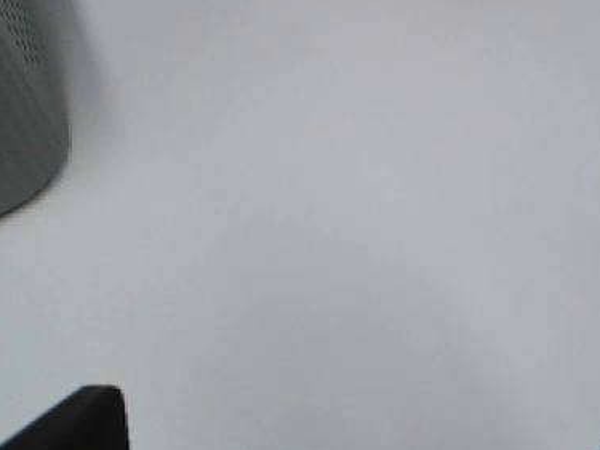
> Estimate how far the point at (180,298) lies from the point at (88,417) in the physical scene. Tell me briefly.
roughly 30.2 cm
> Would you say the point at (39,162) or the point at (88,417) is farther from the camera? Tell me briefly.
The point at (39,162), it's more distant.
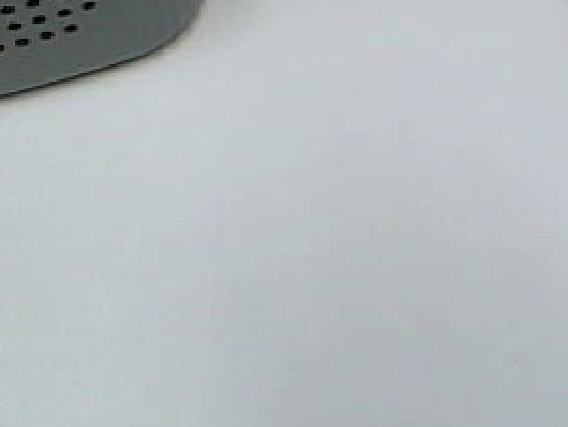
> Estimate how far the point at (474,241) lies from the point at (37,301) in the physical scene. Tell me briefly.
roughly 17.0 cm
